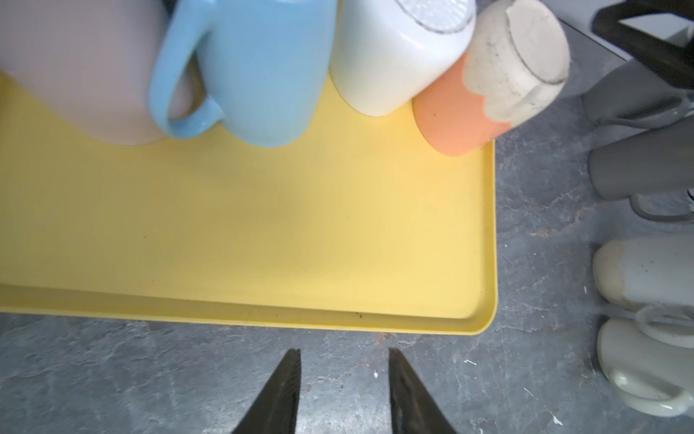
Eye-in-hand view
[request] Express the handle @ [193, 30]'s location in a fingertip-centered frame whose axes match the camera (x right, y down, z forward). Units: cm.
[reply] -6.5, -12.8, 1.1
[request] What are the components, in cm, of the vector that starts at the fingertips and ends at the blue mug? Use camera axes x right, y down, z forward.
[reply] -3.6, -12.7, 1.6
